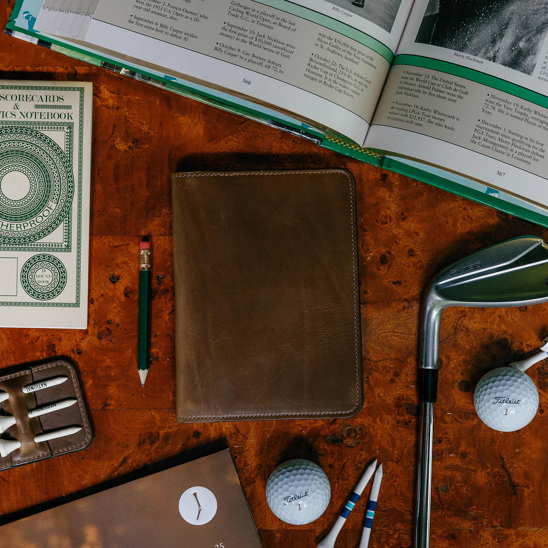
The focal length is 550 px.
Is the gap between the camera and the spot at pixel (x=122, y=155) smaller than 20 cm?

No

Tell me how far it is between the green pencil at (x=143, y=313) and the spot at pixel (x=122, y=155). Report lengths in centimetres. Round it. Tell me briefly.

The distance is about 11 cm.

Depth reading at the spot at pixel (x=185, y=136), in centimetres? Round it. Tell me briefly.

Roughly 37 cm.

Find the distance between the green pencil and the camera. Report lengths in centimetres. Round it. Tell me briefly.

37 cm from the camera.

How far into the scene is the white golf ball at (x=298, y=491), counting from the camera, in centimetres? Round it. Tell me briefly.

I'd estimate 35 cm.

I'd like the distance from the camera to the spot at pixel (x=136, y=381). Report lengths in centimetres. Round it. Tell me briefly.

Approximately 38 cm.

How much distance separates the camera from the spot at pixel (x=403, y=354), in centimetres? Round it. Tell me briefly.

Estimated at 37 cm.

